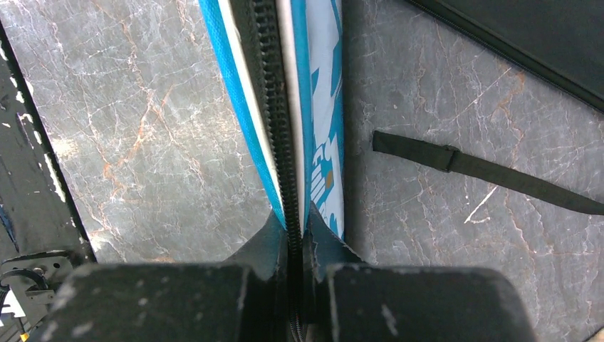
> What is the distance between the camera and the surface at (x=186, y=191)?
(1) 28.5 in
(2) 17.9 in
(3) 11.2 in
3
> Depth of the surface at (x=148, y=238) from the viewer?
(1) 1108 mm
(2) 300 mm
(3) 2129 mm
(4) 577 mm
2
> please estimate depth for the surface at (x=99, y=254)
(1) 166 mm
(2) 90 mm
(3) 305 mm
3
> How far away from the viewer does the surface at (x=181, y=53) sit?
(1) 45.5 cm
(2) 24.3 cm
2
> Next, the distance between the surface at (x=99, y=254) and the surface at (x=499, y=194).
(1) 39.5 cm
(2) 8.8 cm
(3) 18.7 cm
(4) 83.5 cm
1
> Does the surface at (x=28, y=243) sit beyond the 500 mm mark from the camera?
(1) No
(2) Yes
1
